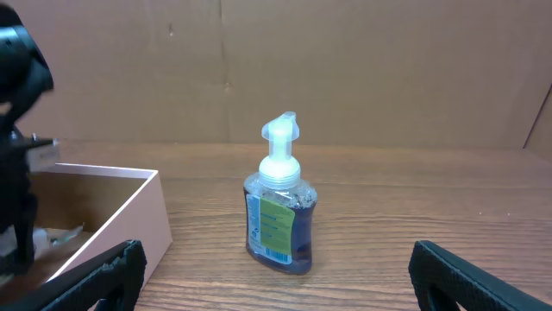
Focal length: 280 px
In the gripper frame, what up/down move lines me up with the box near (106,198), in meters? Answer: down: 0.115 m
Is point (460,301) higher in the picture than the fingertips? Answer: no
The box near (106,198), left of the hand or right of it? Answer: left
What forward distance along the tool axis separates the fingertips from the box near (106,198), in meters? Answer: approx. 0.208 m
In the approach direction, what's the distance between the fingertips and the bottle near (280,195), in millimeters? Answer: approx. 162 mm
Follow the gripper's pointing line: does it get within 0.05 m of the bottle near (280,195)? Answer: no
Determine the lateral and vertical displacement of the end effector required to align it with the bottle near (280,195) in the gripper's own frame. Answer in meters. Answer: right: 0.006 m / down: 0.080 m
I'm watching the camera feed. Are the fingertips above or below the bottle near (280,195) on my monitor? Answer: below
